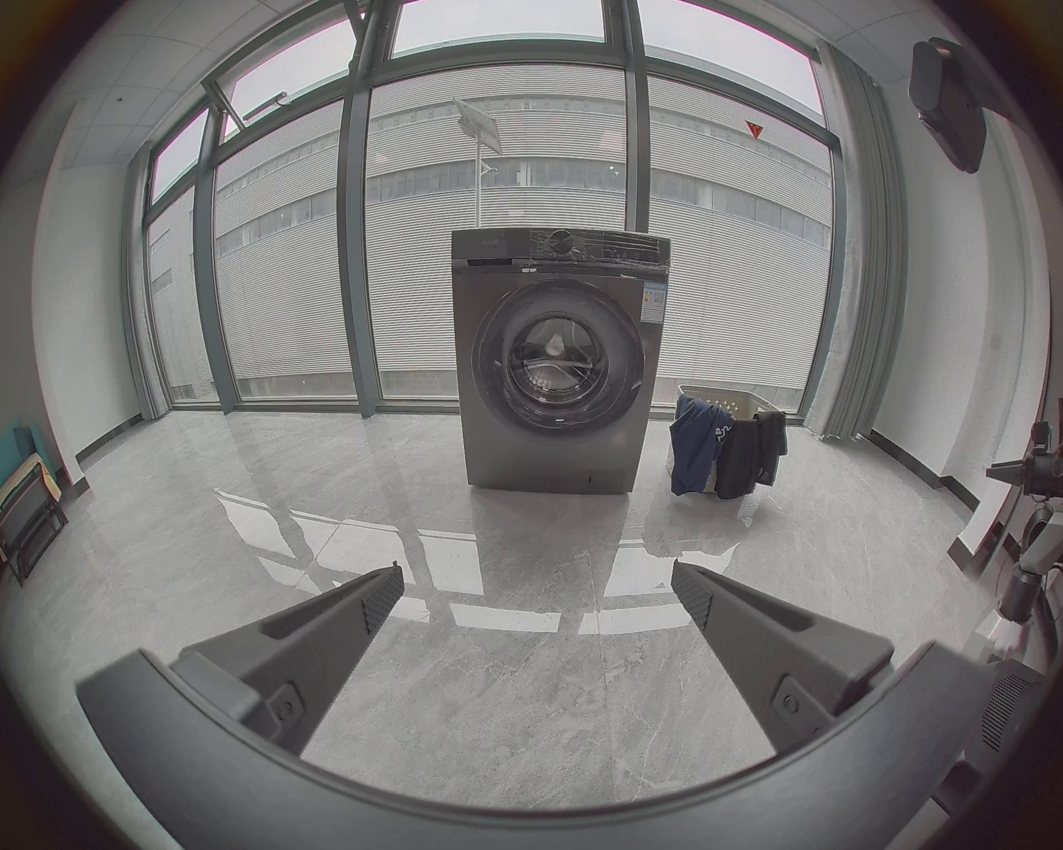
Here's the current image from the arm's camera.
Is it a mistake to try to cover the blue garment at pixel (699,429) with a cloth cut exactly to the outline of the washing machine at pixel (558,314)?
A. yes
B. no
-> B.
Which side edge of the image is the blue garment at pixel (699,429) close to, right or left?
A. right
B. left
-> A.
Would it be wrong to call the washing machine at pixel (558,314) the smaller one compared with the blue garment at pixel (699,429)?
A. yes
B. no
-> A.
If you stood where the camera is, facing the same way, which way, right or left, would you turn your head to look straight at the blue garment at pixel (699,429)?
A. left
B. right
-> B.
